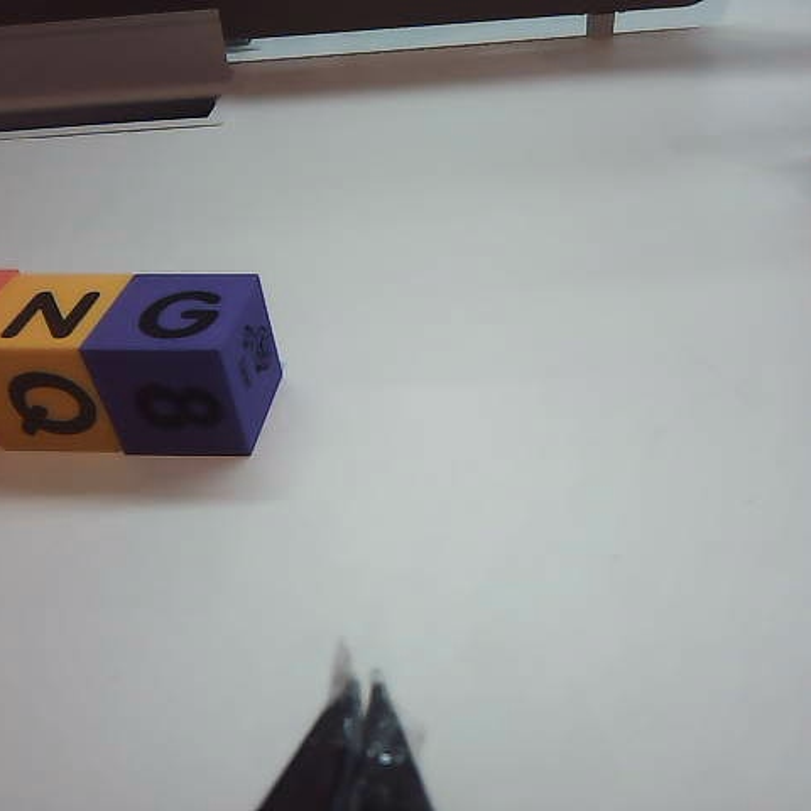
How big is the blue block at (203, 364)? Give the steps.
True size ≈ 7.5 cm
Edges: (87, 364), (279, 364)
Size in the image = 279 − 87 = 192 px
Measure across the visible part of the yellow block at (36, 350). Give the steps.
True size ≈ 6.8 cm
Edges: (33, 447), (40, 275)
Size in the image = √((40 − 33)² + (447 − 275)²) = 172 px
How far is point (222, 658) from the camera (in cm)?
22.7
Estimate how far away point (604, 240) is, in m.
0.409
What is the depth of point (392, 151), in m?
0.521
